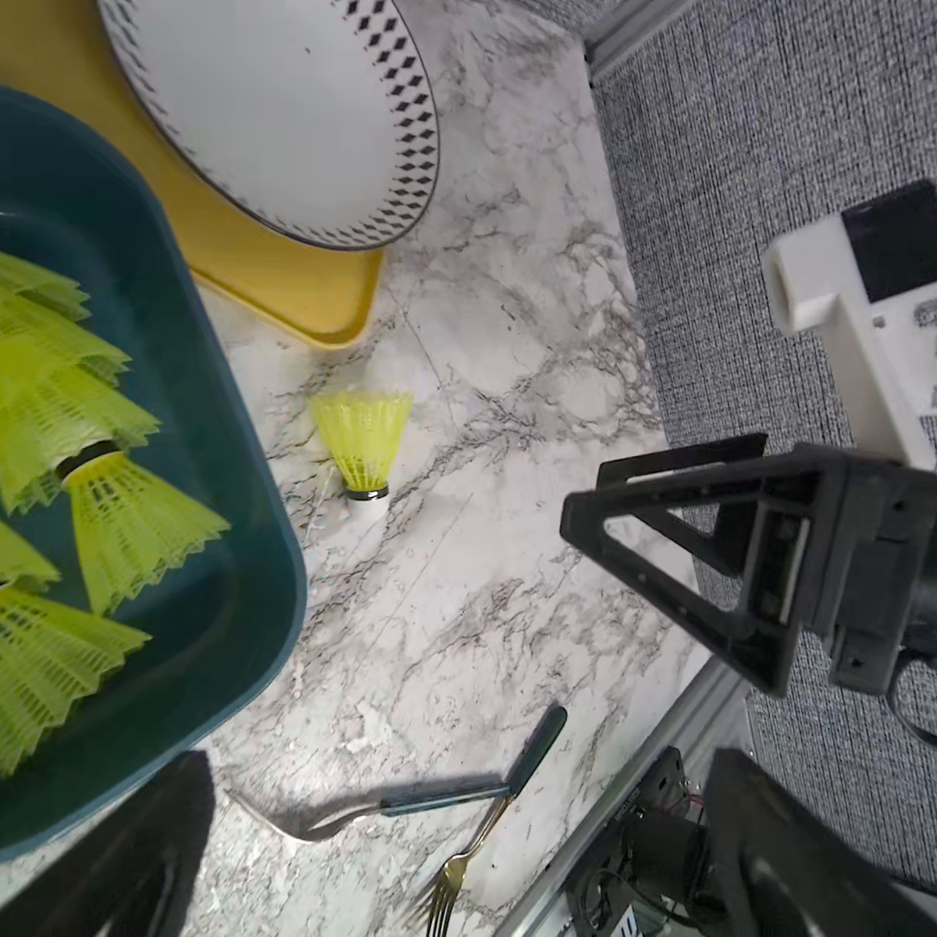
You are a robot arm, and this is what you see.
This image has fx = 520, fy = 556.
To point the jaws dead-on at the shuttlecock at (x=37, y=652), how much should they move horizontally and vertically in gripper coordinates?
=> 16.1 centimetres left; 6.1 centimetres down
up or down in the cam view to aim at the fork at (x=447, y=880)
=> down
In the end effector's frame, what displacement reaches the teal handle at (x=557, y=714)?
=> 9.2 centimetres right; 28.2 centimetres down; 25.2 centimetres forward
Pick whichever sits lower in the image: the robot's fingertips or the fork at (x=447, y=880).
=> the fork at (x=447, y=880)
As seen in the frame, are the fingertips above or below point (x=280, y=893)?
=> above
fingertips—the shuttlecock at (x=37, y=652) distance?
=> 19.5 centimetres
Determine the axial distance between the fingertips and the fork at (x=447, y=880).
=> 14.4 centimetres
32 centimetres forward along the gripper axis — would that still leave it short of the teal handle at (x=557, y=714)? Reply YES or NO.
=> NO
